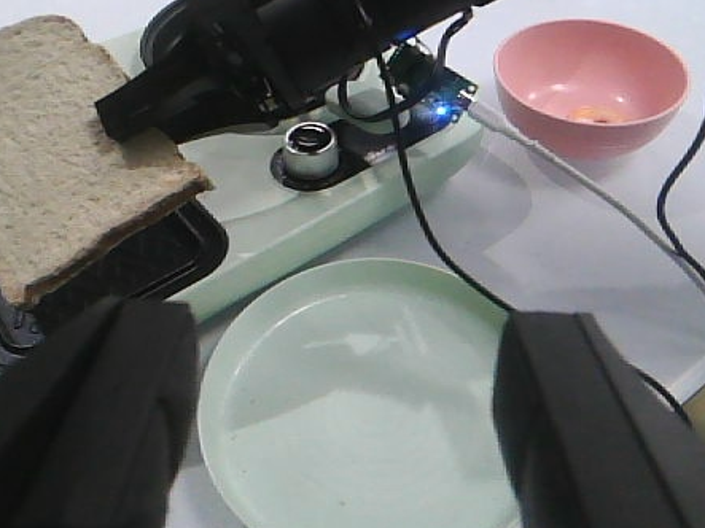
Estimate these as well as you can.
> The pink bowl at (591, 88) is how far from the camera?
61.1 cm
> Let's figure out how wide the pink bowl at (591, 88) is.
12.9 cm
